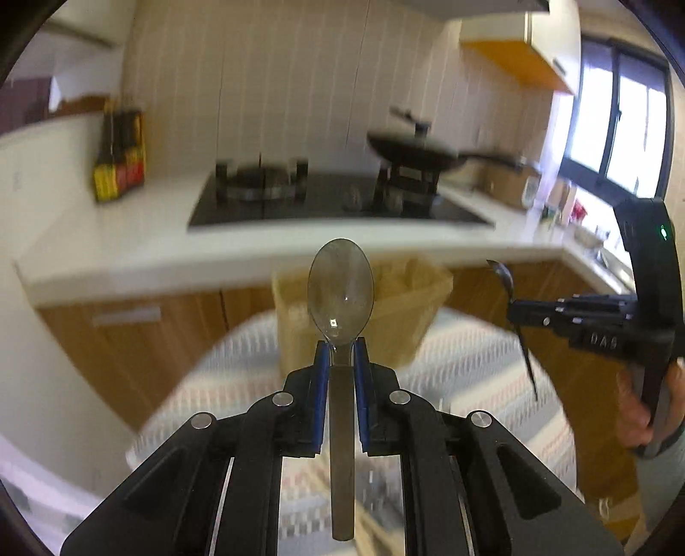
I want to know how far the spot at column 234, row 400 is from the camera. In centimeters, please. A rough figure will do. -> around 28 centimeters
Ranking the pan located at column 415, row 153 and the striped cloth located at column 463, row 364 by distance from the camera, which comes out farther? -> the pan
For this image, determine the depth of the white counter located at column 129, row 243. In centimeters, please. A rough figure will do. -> around 32 centimeters
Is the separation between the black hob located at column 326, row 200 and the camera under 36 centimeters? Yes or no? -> no
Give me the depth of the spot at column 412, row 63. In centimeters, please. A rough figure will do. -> around 72 centimeters
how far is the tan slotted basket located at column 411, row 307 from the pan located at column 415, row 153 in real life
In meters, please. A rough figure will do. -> around 0.49 meters
